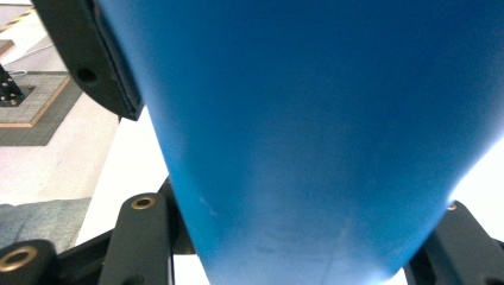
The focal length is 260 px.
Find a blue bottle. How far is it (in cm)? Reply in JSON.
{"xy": [321, 135], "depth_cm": 4.2}
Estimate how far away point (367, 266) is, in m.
0.07
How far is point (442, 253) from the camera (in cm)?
6.1
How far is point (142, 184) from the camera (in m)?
0.22
